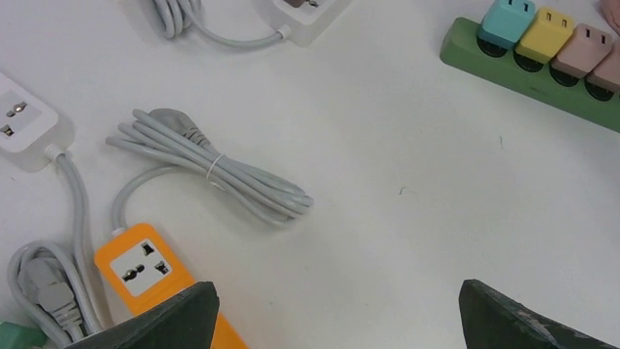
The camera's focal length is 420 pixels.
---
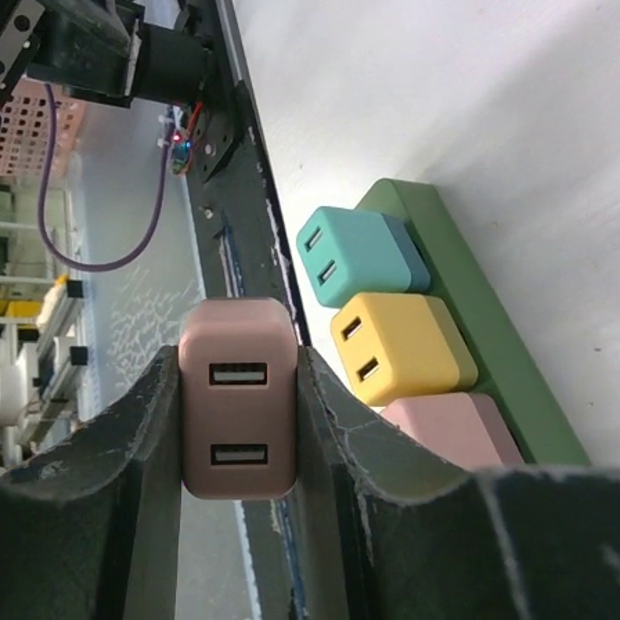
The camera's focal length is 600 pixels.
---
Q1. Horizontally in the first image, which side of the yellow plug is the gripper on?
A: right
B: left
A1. B: left

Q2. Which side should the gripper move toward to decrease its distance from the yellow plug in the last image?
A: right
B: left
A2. A: right

